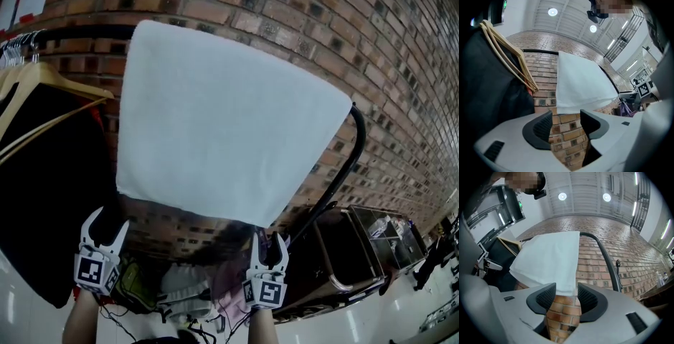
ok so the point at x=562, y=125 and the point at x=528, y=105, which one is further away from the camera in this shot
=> The point at x=562, y=125.
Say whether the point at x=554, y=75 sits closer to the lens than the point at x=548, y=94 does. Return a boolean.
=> False
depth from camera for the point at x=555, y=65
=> Roughly 0.550m.
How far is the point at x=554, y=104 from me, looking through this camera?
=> Roughly 0.325m.
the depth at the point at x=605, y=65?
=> Roughly 1.613m.
